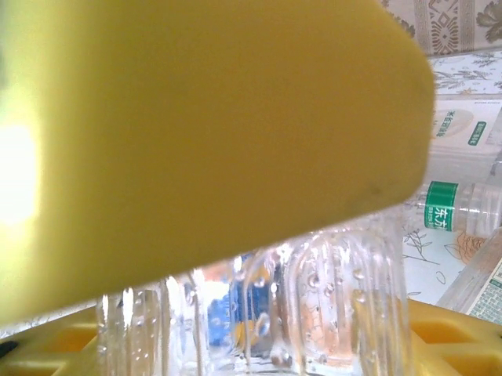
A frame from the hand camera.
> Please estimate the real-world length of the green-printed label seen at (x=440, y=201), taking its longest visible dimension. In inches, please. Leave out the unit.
1.4
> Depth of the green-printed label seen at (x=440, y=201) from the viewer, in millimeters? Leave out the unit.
230
